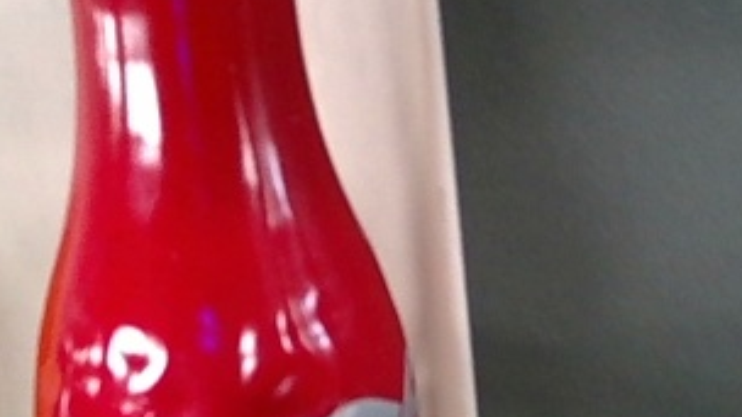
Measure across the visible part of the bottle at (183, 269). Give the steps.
Actual size ≈ 4.1 cm
Edges: (54, 269), (379, 269)
Apparent size = 379 − 54 = 325 px
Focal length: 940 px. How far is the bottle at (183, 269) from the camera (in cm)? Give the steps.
Distance from the camera = focal length × actual size ÷ apparent size = 940 × 4.1 ÷ 325 = 11.9 cm
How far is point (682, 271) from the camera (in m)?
0.17
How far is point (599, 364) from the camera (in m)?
0.18
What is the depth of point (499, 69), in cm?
17.0
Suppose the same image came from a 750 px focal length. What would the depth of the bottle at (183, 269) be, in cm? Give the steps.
Distance from the camera = focal length × actual size ÷ apparent size = 750 × 4.1 ÷ 325 = 9.5 cm
